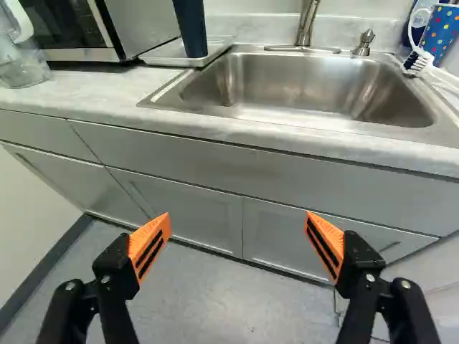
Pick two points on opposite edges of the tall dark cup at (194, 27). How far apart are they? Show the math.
Actual size ≈ 7.2 cm
Opposite edges: (180, 29), (204, 27)
Size in the image = √((204 − 180)² + (29 − 27)²) = 24 px
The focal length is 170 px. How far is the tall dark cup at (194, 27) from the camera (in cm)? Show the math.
Distance from the camera = focal length × actual size / size in the image = 170 × 7.2 / 24 = 51.0 cm
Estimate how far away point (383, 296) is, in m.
0.10
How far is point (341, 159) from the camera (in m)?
0.29
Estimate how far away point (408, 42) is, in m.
0.53
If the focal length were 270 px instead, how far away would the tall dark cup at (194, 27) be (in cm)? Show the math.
Distance from the camera = focal length × actual size / size in the image = 270 × 7.2 / 24 = 81.0 cm
